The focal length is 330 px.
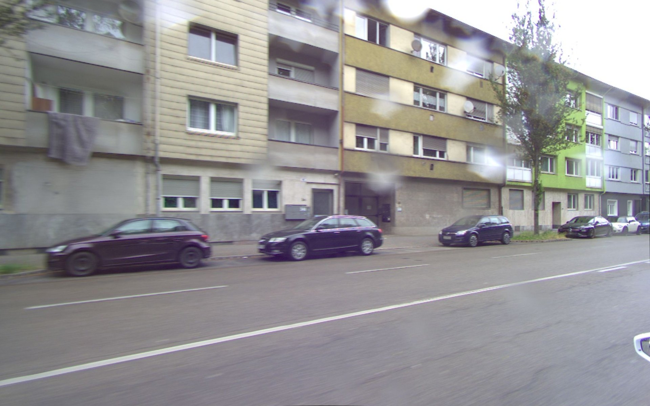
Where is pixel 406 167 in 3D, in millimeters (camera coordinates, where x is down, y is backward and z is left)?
(-2155, -19585, -4658)

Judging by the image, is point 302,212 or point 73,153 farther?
point 302,212

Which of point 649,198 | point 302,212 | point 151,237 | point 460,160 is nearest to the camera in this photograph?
point 151,237

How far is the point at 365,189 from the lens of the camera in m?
20.6

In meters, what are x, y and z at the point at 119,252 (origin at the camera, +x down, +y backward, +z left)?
(1.14, -8.48, 5.30)

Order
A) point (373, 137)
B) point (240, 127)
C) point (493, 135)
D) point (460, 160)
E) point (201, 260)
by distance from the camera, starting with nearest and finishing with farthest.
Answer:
1. point (201, 260)
2. point (240, 127)
3. point (373, 137)
4. point (460, 160)
5. point (493, 135)

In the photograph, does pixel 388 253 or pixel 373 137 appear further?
pixel 373 137

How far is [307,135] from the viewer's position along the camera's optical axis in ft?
58.6

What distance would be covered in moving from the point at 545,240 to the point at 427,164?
7.39 metres

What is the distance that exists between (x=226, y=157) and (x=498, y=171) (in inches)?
757

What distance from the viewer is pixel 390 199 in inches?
771

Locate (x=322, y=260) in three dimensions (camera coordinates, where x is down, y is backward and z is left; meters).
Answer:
(1.51, -9.52, 0.16)

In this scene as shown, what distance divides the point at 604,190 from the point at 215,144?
37589mm

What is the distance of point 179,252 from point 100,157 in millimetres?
5890

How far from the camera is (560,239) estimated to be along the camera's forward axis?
54.8ft

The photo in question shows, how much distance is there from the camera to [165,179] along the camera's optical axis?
1344cm

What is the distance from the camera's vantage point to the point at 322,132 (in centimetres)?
1805

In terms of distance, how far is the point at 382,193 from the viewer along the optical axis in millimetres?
20564

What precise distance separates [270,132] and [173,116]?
184 inches

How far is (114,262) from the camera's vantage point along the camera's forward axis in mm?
9204

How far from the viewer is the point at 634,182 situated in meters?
35.8

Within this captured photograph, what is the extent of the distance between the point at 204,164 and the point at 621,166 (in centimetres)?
4105

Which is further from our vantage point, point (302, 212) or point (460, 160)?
point (460, 160)
